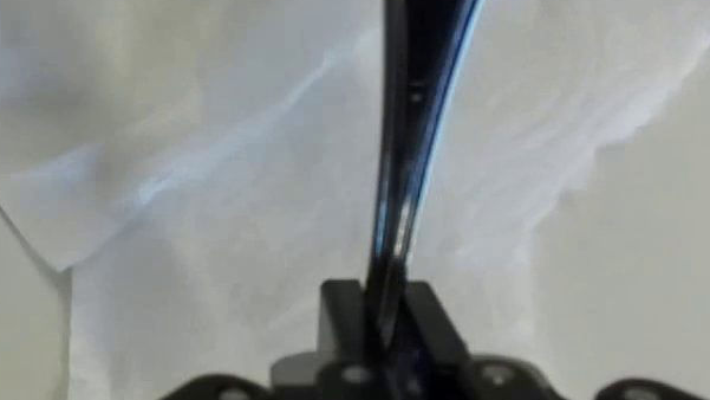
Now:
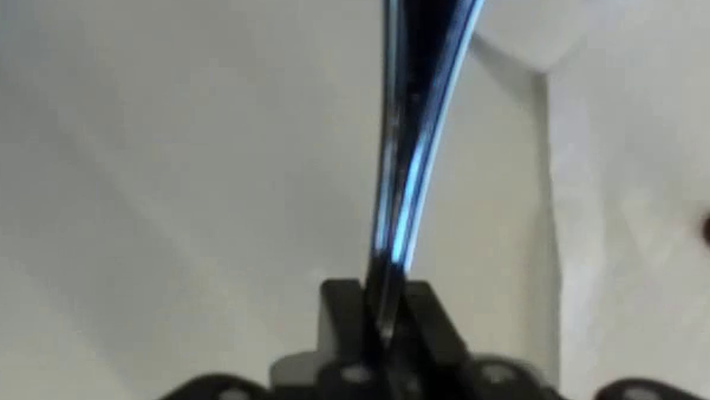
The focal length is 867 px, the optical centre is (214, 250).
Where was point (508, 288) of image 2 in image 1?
out of view
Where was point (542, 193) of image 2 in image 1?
[63, 367]
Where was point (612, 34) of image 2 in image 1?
[126, 249]
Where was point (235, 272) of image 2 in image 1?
out of view
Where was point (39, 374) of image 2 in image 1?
out of view
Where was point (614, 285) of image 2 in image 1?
out of view
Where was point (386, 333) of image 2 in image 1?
on the gripper
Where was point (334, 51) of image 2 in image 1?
out of view
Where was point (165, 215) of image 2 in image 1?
out of view
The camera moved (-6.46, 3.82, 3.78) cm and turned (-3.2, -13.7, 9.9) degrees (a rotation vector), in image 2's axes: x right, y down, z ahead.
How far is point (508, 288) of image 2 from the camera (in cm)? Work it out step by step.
Match in image 1: out of view, so can't triangulate
Estimated depth ≈ 24.4 cm
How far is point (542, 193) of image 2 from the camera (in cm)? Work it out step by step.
Match in image 1: (63, 367)
Lens distortion: small
Corrected for the turn = (63, 367) rotated by (3.2, 13.7, -9.9) degrees = (289, 323)
Disparity in x = 289 - 542 = -253 px
Pixels from centre = 289 - 214 = 75 px
Depth = (focal length · move right - pixels from centre · move ahead) / disparity = (867 · (-6.46) - 75 · 3.78) / (-253) = (-5600.82 - 283.5) / (-253) = -5884.32 / (-253) = 23.3 cm
